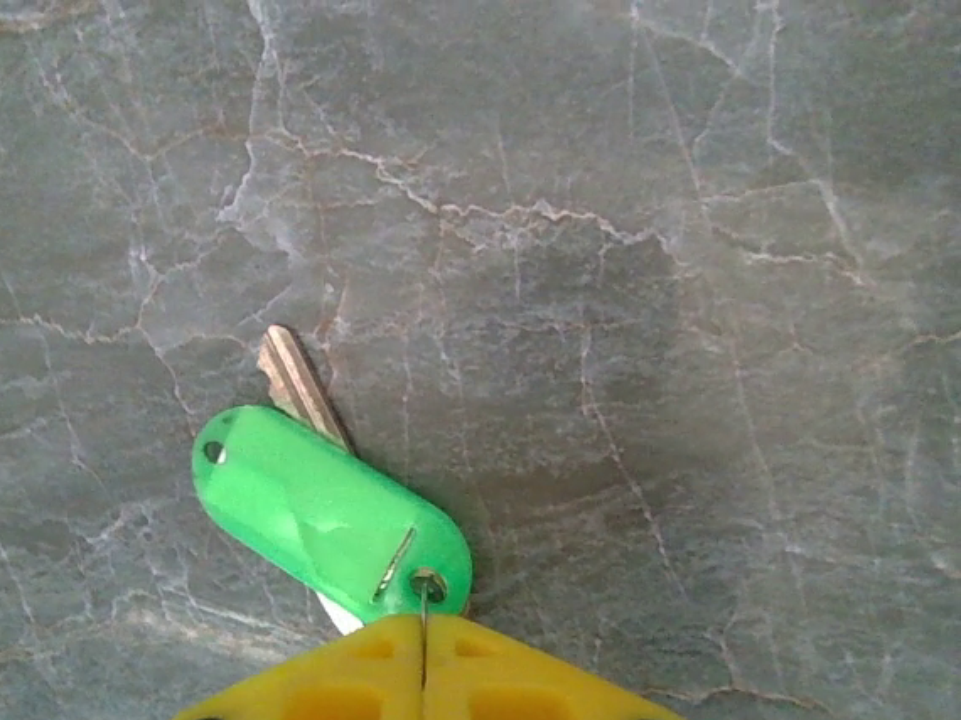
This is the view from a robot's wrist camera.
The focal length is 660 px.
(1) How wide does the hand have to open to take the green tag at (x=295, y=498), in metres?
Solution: My estimate is 0.021 metres.
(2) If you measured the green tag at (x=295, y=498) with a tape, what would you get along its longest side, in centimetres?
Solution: close to 4.9 centimetres
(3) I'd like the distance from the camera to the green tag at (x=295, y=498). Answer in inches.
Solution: 3.9 inches, roughly.
